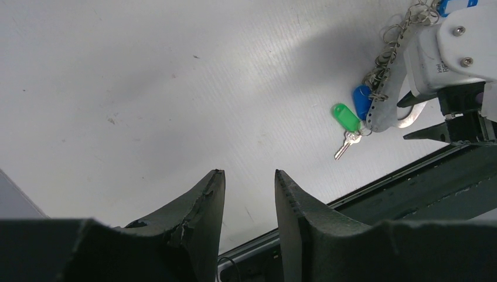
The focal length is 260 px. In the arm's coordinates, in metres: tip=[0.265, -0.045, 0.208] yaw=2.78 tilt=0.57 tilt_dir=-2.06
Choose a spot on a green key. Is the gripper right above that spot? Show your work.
Green key: at (349, 120)
Where the gripper would land: (239, 111)
Offset right in the picture ≈ 0.147 m
Offset up in the picture ≈ -0.012 m
Picture right, in the arm's axes = (cos(yaw), sin(yaw)) = (cos(2.78), sin(2.78)) = (-0.935, 0.354)
Picture up, in the arm's axes = (-sin(yaw), cos(yaw)) = (-0.354, -0.935)
Move = offset right × picture right + offset up × picture up = 0.147 × (-0.935, 0.354) + (-0.012) × (-0.354, -0.935) = (-0.133, 0.063) m
New position = tip + move = (0.265, -0.045) + (-0.133, 0.063) = (0.132, 0.018) m
Distance to move = √((-0.133)² + 0.063²) = 0.147 m
Lined up (within 0.02 m)? 0.147 ≥ 0.02, so no
